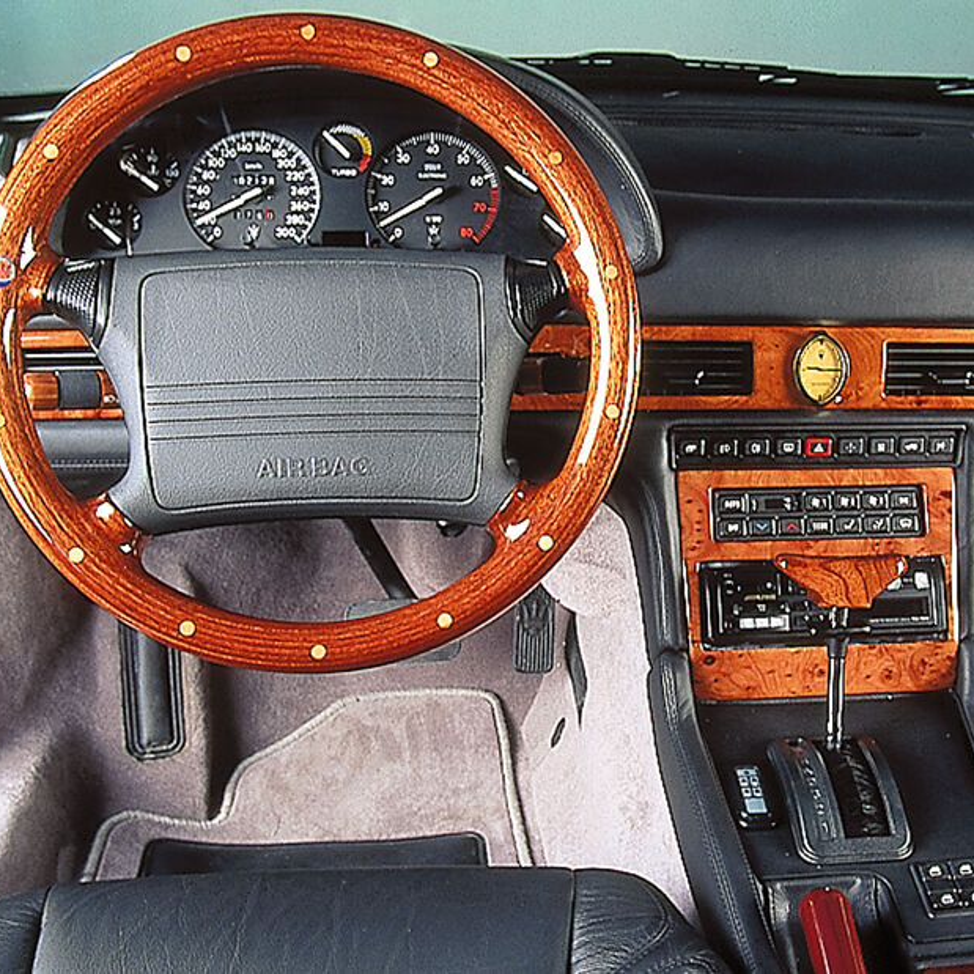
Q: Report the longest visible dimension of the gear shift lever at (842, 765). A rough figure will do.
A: about 22 centimeters
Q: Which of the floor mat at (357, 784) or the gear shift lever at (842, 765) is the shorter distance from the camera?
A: the gear shift lever
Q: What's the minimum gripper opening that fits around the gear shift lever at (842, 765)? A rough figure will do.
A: about 7 centimeters
